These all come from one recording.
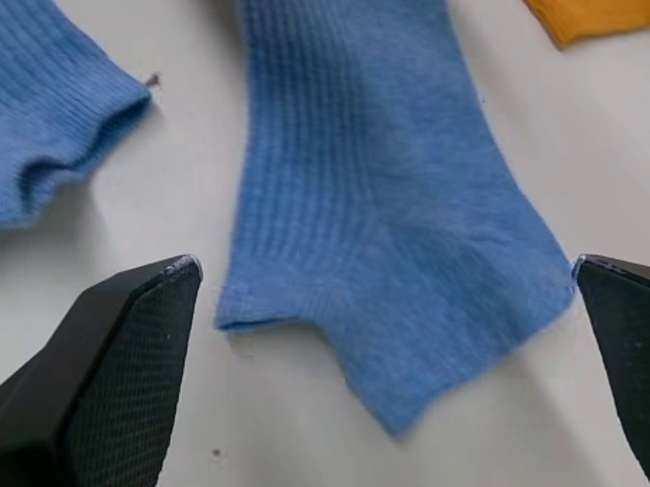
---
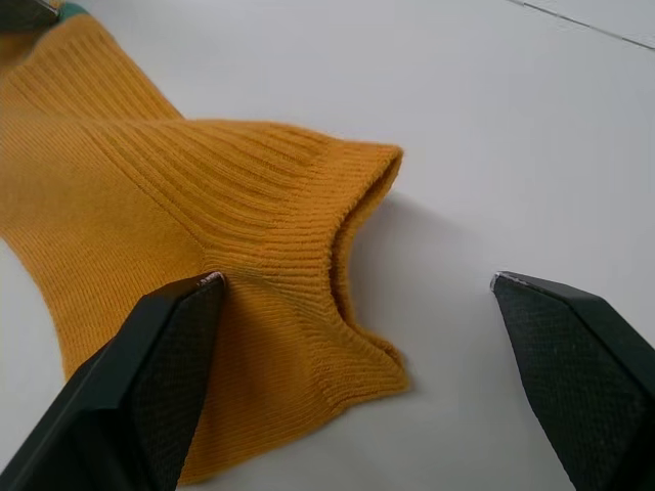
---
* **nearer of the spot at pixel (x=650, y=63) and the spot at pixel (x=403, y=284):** the spot at pixel (x=403, y=284)
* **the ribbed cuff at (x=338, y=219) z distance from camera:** 8.8 centimeters
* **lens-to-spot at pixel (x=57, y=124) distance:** 11.8 centimeters
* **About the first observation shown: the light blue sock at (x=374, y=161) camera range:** 16.4 centimeters
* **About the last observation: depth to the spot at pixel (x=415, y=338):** 9.6 centimeters
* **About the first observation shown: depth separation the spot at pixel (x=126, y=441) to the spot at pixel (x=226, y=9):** 9.8 centimeters
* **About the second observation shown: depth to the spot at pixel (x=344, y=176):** 9.3 centimeters
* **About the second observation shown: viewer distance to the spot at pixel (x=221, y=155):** 10.2 centimeters
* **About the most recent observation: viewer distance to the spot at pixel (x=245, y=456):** 8.8 centimeters
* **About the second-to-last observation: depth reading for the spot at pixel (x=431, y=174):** 16.8 centimeters
